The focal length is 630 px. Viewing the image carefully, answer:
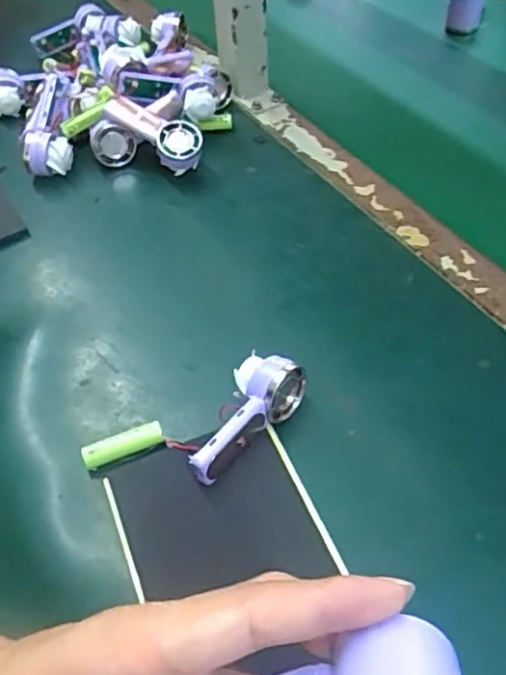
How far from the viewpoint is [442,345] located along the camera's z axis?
1.466ft

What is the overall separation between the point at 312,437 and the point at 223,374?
77 mm

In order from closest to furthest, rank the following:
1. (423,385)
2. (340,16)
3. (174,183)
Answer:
(423,385)
(174,183)
(340,16)

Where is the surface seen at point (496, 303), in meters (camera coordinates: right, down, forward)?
(0.181, -0.025, 0.463)

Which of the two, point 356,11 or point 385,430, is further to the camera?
point 356,11

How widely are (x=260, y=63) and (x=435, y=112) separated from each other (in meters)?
0.195

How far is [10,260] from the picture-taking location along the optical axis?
1.783 feet

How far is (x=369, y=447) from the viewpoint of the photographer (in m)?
0.397

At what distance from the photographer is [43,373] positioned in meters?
0.445

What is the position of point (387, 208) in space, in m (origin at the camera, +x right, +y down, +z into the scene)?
(0.117, -0.112, 0.544)

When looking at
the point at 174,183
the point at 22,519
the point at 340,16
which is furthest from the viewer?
the point at 340,16

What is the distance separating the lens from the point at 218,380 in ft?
1.413

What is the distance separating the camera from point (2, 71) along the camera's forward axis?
0.682m

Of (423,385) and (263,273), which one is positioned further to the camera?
(263,273)

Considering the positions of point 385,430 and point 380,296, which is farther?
point 380,296

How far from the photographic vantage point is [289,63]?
83.1 centimetres

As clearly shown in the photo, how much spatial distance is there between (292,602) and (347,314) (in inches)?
12.09

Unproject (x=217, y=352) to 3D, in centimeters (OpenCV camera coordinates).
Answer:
(-2.5, 1.1, 45.0)

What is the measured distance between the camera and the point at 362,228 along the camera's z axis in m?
0.535

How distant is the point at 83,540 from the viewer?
371mm

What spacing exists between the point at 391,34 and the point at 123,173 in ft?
1.390

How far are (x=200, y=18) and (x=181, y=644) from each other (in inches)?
43.02

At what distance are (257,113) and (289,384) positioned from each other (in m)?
0.383
